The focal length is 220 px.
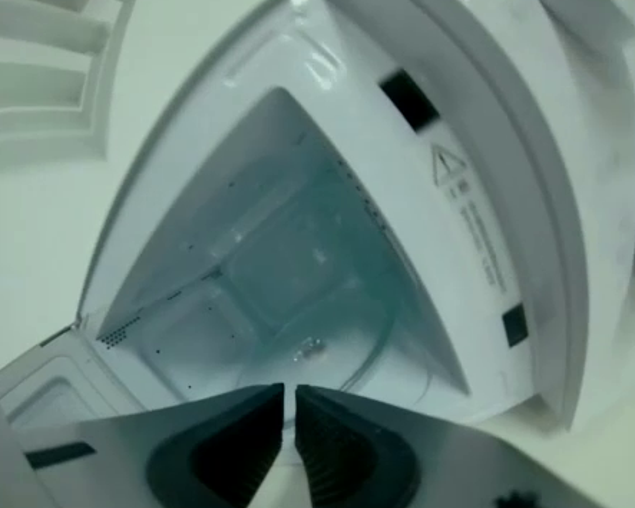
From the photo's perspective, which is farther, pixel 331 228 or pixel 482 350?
pixel 331 228

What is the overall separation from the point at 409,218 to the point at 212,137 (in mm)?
87

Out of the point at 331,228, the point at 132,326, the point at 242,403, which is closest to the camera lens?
the point at 242,403

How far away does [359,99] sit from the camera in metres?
0.071

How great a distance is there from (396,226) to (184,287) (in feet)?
1.102

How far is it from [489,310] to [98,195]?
93.2cm

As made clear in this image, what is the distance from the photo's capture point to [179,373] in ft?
0.764

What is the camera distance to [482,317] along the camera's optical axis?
3.29 inches

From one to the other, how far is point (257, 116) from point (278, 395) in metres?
0.128

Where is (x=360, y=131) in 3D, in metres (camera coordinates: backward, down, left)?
(-0.075, -0.045, -0.016)

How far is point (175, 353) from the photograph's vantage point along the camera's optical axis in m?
0.243

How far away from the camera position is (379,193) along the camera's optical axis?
0.080 meters

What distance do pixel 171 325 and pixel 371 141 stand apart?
12.81 inches

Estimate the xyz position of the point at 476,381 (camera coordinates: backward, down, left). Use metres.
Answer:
(-0.093, 0.065, -0.088)

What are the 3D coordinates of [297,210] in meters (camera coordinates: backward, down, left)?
(-0.346, -0.071, 0.031)

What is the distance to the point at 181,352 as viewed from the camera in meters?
0.252

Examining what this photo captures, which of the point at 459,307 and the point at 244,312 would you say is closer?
the point at 459,307

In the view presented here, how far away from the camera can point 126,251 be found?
11.1cm

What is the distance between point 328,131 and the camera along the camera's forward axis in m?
0.077

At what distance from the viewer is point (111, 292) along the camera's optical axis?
0.128 m

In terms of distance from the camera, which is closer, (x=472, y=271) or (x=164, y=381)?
(x=472, y=271)

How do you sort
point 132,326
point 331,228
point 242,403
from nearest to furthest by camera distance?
point 242,403, point 132,326, point 331,228

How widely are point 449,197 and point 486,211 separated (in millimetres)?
16
